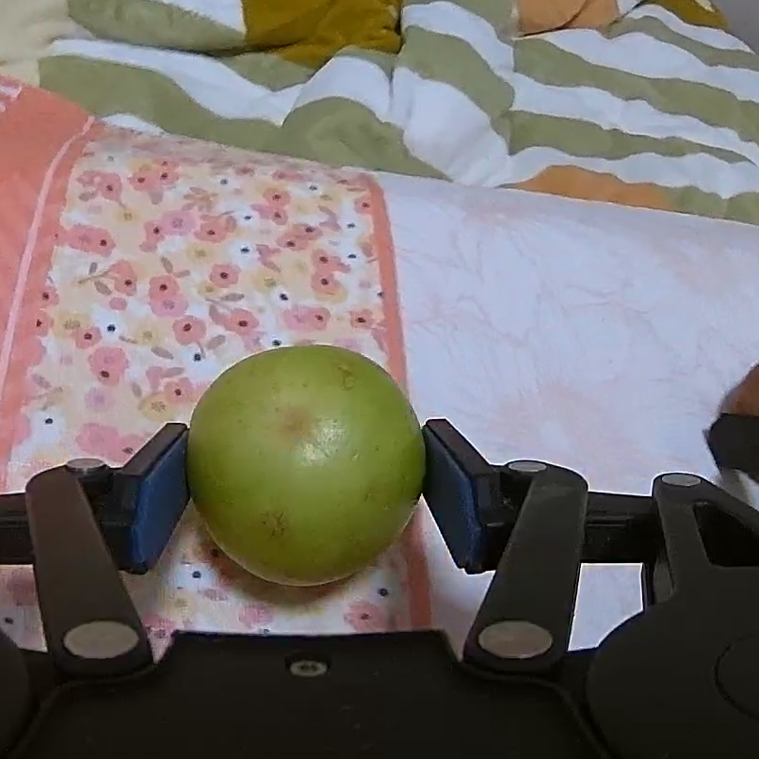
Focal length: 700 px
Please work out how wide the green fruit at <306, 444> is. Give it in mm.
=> 46mm
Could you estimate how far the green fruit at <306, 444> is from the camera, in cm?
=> 12.4cm
